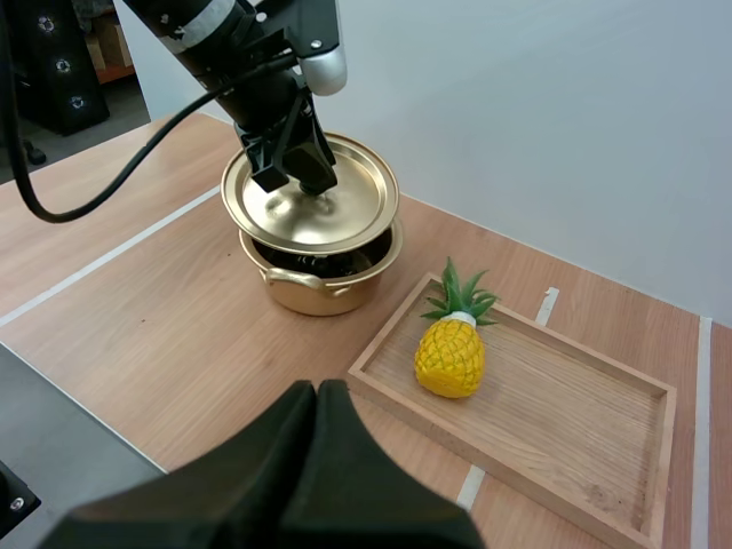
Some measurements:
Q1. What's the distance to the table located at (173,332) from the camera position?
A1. Approx. 43.4 centimeters.

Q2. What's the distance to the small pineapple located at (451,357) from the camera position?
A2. Approx. 36.2 centimeters.

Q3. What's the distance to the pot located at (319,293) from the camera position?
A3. Approx. 41.0 centimeters.

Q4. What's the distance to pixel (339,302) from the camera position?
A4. Approx. 44.0 centimeters.

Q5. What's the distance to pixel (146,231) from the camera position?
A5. Approx. 53.8 centimeters.

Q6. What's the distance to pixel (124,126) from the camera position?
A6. Approx. 206.9 centimeters.

